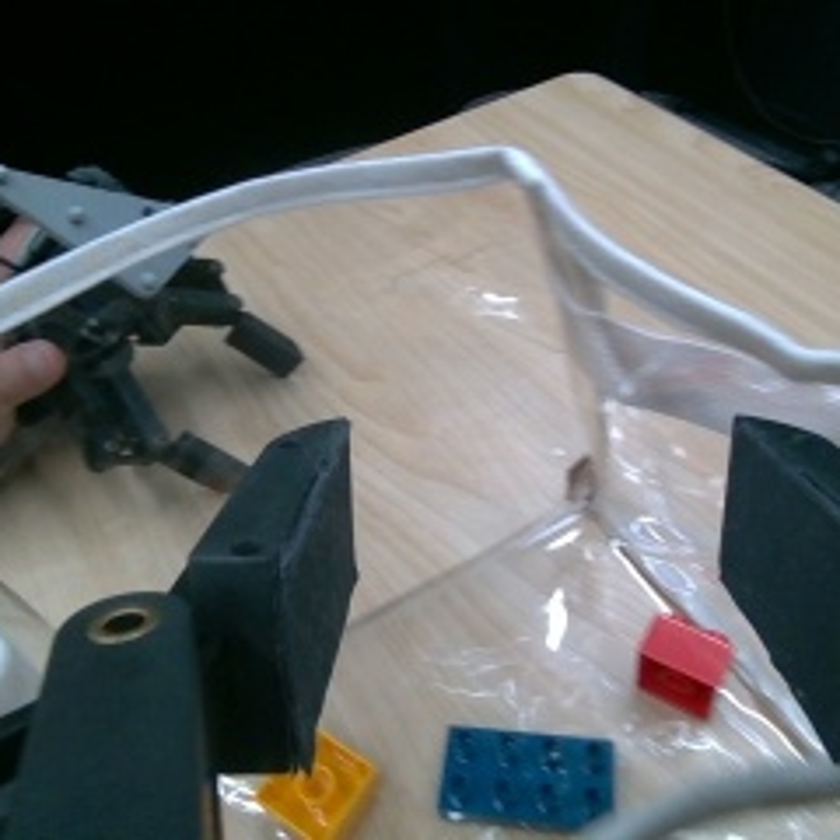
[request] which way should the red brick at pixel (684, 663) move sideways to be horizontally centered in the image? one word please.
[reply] Left
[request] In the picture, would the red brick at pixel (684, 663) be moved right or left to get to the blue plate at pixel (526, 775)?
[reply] Left
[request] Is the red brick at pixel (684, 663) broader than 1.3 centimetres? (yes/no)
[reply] Yes
